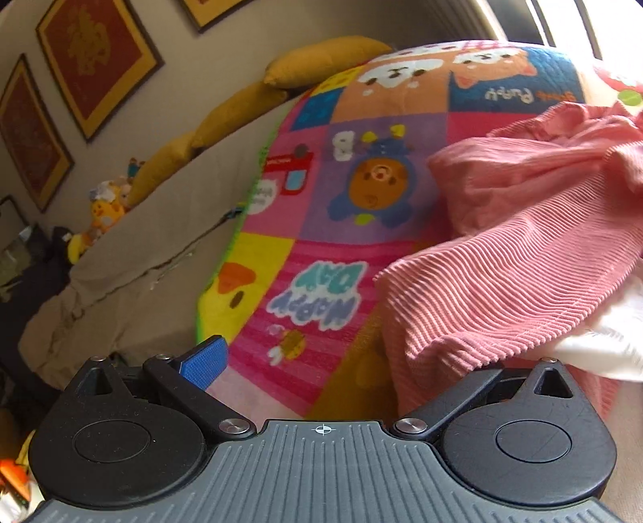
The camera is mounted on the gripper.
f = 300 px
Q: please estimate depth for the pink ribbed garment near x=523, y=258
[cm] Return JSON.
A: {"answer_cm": 15.2}
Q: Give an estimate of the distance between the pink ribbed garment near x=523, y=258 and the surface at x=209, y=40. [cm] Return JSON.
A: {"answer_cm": 135.4}
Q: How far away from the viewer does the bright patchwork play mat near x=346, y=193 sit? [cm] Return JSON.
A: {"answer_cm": 40.6}
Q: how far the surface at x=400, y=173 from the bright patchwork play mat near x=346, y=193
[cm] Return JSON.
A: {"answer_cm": 8.2}
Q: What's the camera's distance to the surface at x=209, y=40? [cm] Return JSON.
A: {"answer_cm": 93.2}
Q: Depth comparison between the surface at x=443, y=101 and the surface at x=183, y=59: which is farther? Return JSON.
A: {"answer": "surface at x=183, y=59"}
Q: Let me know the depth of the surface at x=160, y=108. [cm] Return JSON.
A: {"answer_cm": 109.5}
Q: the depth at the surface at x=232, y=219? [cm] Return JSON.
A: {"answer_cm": 103.0}
